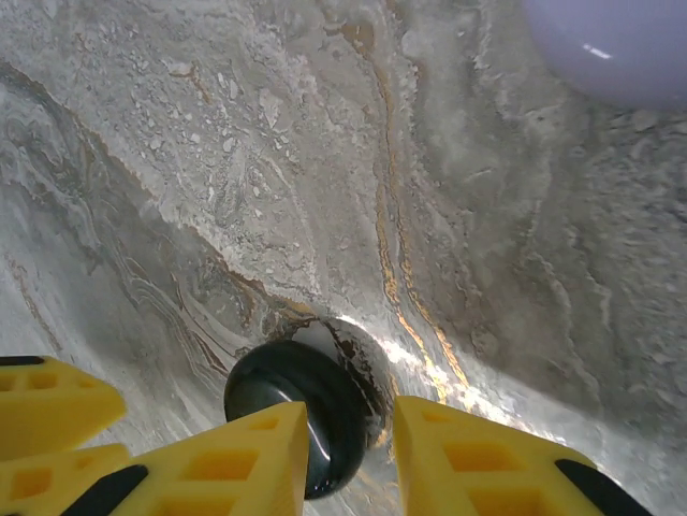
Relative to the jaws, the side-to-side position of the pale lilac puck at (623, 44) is 4 centimetres right.
